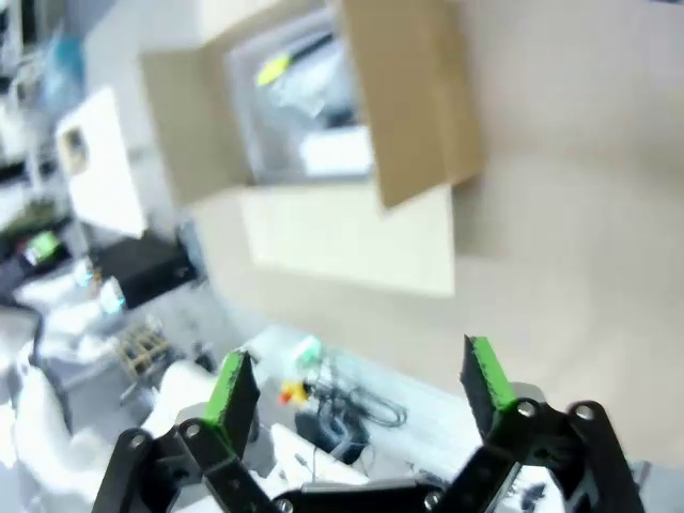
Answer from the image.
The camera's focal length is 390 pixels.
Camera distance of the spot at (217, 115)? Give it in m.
Approx. 0.554 meters.
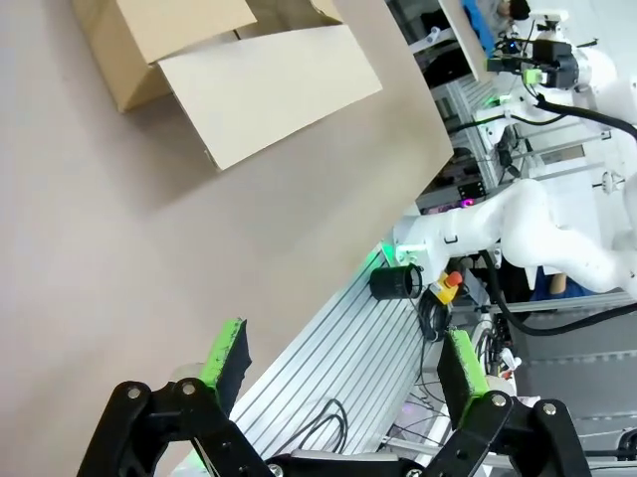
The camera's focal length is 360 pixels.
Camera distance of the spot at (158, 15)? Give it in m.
Approx. 0.275 meters.
